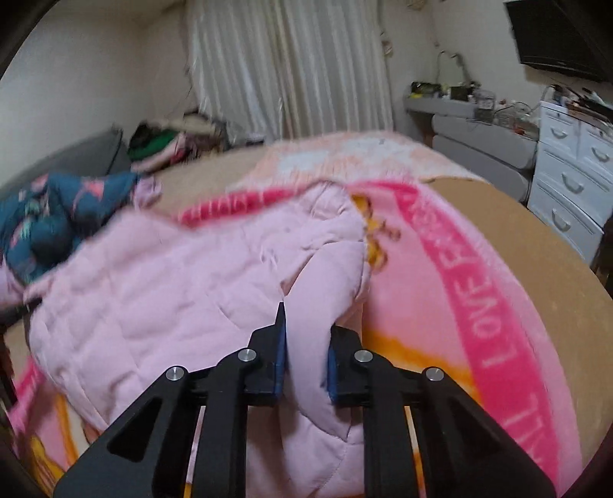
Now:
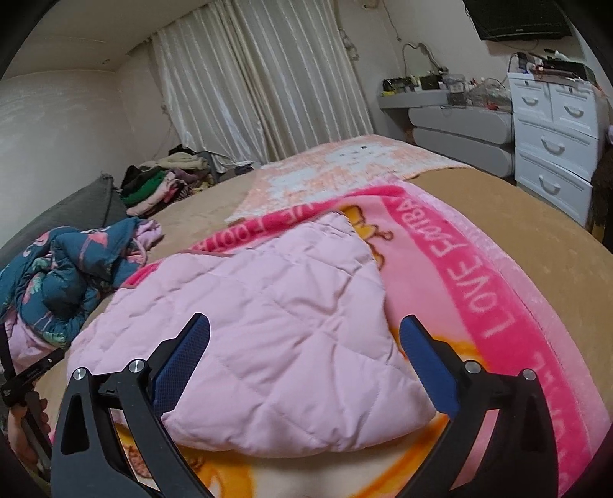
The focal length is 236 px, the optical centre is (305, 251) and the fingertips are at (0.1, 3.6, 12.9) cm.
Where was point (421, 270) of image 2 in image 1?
[426, 278]
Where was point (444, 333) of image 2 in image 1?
[441, 354]
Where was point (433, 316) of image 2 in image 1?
[431, 332]
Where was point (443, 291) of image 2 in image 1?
[446, 306]
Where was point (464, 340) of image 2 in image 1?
[461, 366]
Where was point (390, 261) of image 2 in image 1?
[393, 261]
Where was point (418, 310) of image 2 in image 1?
[417, 321]
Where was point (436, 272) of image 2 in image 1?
[441, 283]
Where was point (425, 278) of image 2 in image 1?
[429, 288]
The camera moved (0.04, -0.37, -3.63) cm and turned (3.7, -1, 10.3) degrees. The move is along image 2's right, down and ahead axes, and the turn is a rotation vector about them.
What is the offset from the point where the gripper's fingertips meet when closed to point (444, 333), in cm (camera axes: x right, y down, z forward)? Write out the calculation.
In image 1: (441, 354)
Lens distortion: too large to triangulate
Depth by eye ~ 21.4 cm
Right of the camera ~ 15.3 cm
Down from the camera ~ 9.0 cm
Offset = (right, down, depth) - fingertips = (15.3, 9.0, 21.4) - (0.1, 3.6, 12.9) = (15.2, 5.4, 8.5) cm
Is that point where the fingertips would close? no
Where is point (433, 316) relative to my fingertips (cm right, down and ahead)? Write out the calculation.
In image 1: (431, 332)
Lens distortion: too large to triangulate
Depth by eye ~ 23.9 cm
Right of the camera ~ 15.0 cm
Down from the camera ~ 7.6 cm
Offset = (right, down, depth) - fingertips = (15.0, 7.6, 23.9) - (0.1, 3.6, 12.9) = (14.9, 4.0, 11.0) cm
Is that point where the fingertips would close? no
